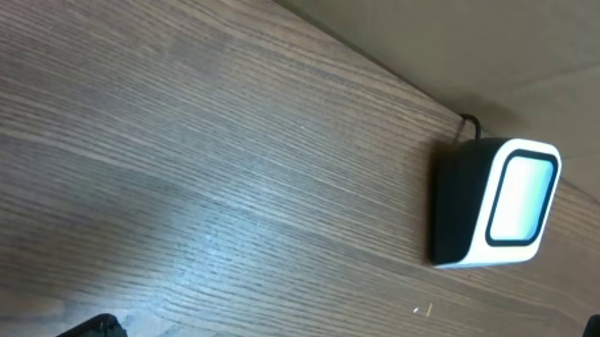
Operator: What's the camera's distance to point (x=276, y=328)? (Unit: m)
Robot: 0.332 m
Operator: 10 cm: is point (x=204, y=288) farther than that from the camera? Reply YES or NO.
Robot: YES
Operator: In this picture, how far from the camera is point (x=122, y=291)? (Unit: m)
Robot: 0.290 m
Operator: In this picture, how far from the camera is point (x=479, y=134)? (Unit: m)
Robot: 0.446 m
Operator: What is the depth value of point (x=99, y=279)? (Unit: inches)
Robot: 11.3 in
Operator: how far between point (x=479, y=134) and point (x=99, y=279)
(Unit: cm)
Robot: 37.4 cm
